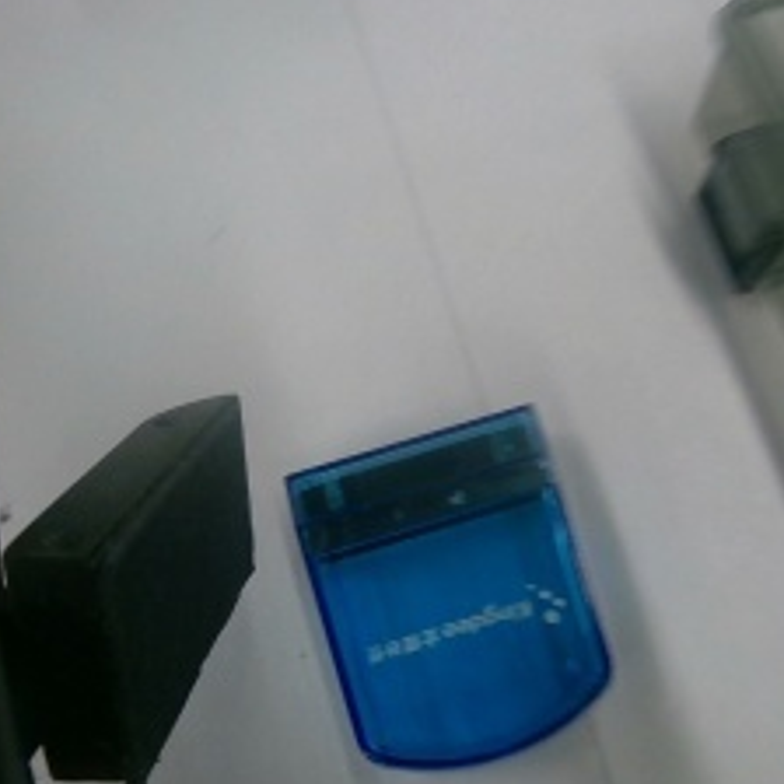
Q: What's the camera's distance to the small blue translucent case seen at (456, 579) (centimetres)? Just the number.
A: 14.0
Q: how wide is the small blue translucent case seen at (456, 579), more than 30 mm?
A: yep
